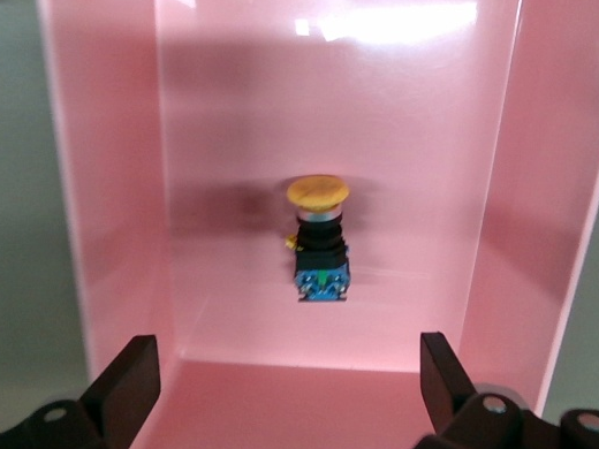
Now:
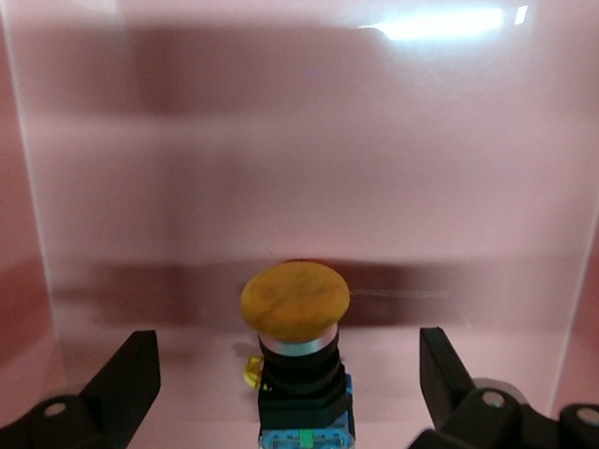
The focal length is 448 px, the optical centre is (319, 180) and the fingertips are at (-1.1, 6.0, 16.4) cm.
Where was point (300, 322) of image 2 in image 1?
[322, 200]
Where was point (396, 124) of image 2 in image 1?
[375, 95]
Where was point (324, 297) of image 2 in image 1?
[335, 189]
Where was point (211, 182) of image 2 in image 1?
[267, 131]
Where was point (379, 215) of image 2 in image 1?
[365, 151]
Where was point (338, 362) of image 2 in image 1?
[341, 234]
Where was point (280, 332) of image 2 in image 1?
[310, 206]
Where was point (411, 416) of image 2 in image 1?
[385, 281]
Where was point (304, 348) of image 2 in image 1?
[324, 216]
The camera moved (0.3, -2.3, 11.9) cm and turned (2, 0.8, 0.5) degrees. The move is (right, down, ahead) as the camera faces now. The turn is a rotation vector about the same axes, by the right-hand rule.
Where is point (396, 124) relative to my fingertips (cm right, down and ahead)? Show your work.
In image 1: (375, 95)
Lens distortion: small
Corrected for the turn = (375, 95) rotated by (-2, -0.8, -0.5) degrees = (368, 111)
Parallax in x = 368 - 396 = -28 px
Pixels from centre = 368 - 319 = 49 px
Depth = (focal length × move right - pixels from centre × move ahead) / parallax = (448 × 0.3 - 49 × 11.9) / (-28) = (134.4 - 583.1) / (-28) = -448.7 / (-28) = 16.0 cm
Right of the camera = (x - centre x) × depth / focal length = (396 - 319) × 16.0 / 448 = 2.8 cm
Down from the camera = (y - centre y) × depth / focal length = (124 - 180) × 16.0 / 448 = -2.0 cm
Offset = (right, down, depth) - fingertips = (2.8, -2.0, 16.0) - (-1.1, 6.0, 16.4) = (3.9, -8.0, -0.4) cm
Between the fingers? no
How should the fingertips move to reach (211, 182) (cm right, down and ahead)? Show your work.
In image 1: (267, 131)
Lens distortion: small
Corrected for the turn = (267, 131) rotated by (-2, -0.8, -0.5) degrees = (260, 147)
Parallax in x = 260 - 211 = 49 px
Pixels from centre = 260 - 319 = -59 px
Depth = (focal length × move right - pixels from centre × move ahead) / parallax = (448 × 0.3 - (-59) × 11.9) / 49 = (134.4 - (-702.1)) / 49 = 836.5 / 49 = 17.1 cm
Right of the camera = (x - centre x) × depth / focal length = (211 - 319) × 17.1 / 448 = -4.1 cm
Down from the camera = (y - centre y) × depth / focal length = (182 - 180) × 17.1 / 448 = 0.1 cm
Offset = (right, down, depth) - fingertips = (-4.1, 0.1, 17.1) - (-1.1, 6.0, 16.4) = (-3.0, -5.9, 0.7) cm
Between the fingers? no
